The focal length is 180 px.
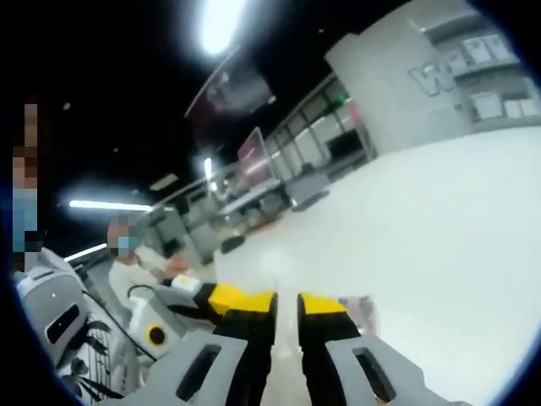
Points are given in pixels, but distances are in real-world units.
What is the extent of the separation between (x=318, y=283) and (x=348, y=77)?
3.055 metres

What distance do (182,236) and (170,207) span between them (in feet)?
2.900

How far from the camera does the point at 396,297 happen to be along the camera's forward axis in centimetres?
13.8

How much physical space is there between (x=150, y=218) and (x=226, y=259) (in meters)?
5.058

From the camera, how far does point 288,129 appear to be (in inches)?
181.71

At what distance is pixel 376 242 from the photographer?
251 millimetres

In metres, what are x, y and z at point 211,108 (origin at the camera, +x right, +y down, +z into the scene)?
(-0.355, -0.509, 0.733)

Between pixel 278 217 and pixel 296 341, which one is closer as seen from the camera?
pixel 296 341

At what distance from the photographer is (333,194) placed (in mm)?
685

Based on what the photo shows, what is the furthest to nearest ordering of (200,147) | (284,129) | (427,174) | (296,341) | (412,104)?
(284,129) > (412,104) > (200,147) > (427,174) > (296,341)

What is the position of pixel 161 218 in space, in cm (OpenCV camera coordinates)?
(-340.2, 21.0, 418.7)

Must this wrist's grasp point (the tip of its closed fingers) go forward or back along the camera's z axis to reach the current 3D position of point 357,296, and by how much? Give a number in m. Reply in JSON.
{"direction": "forward", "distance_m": 0.042}

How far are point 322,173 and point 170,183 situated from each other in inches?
163.24

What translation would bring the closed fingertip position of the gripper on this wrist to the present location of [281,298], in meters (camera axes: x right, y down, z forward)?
(-0.013, 0.067, 0.103)

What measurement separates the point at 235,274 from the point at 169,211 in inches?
190.34

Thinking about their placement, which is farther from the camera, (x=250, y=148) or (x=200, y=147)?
(x=200, y=147)

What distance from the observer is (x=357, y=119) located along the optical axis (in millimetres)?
2398

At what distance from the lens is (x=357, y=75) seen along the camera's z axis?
197.7 cm

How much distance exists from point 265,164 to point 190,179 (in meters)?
4.437

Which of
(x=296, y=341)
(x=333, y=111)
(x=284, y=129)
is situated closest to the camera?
(x=296, y=341)

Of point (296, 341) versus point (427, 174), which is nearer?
point (296, 341)

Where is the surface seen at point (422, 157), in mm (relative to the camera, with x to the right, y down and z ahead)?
(584, -225, 562)

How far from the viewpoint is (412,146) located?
1953mm

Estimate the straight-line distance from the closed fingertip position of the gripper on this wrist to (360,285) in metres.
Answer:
0.104

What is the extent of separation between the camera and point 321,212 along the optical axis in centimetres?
52.6

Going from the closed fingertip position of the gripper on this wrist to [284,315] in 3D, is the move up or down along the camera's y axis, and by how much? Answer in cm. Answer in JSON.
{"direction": "down", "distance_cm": 7.2}

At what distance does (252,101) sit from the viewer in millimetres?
613
